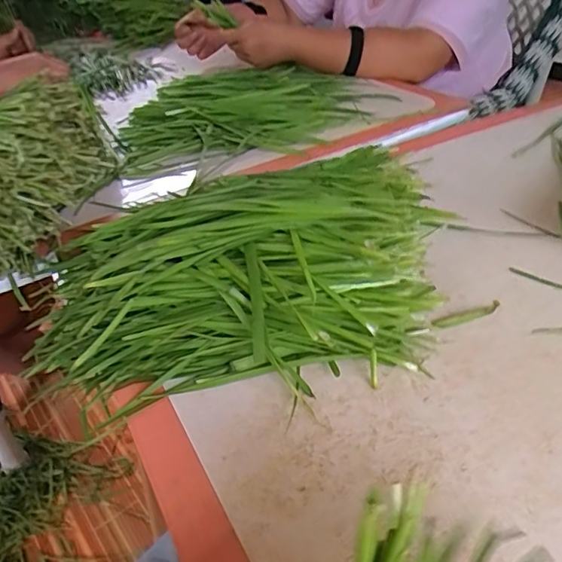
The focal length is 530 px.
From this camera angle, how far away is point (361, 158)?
422 millimetres

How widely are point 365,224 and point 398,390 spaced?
126 millimetres

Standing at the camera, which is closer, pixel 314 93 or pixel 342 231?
pixel 342 231

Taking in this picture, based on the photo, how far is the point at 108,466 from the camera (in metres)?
1.18

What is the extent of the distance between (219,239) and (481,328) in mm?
220

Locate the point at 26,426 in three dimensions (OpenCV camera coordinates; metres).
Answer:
(-0.609, 0.349, 1.259)

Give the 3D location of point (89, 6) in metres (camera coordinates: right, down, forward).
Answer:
(-0.352, -0.505, 0.965)

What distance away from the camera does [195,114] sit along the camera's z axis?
2.414 feet

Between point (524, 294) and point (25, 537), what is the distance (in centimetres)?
108.5

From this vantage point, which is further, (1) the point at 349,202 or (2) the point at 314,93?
(2) the point at 314,93

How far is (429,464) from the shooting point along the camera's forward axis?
0.33m

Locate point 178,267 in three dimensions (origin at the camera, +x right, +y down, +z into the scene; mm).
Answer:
(-79, -11, 406)

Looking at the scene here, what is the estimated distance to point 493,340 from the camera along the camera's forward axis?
16.22 inches

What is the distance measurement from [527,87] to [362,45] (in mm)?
422

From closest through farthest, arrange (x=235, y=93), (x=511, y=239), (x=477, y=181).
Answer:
(x=511, y=239), (x=477, y=181), (x=235, y=93)

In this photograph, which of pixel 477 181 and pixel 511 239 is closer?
pixel 511 239

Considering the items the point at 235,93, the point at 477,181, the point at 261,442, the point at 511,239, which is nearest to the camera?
the point at 261,442

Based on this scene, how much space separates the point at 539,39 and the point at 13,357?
4.636 feet

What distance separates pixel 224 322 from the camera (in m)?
0.40

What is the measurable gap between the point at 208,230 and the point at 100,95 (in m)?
0.58

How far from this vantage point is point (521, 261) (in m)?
0.48

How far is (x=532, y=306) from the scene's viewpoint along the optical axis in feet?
1.43

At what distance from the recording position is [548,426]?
0.35 metres
